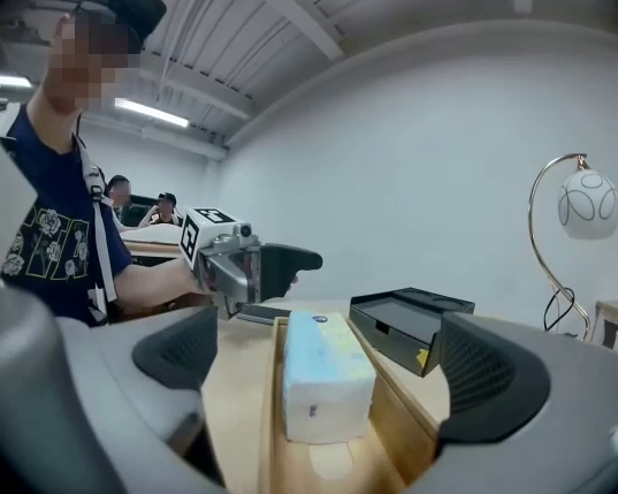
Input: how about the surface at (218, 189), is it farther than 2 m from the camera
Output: Yes
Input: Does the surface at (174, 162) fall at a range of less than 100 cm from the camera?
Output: No
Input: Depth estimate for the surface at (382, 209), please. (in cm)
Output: 98.8 cm
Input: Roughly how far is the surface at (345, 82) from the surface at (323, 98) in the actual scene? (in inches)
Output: 9.9 in
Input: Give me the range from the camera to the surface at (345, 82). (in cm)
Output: 111.8 cm
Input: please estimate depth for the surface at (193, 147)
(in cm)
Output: 245.1 cm
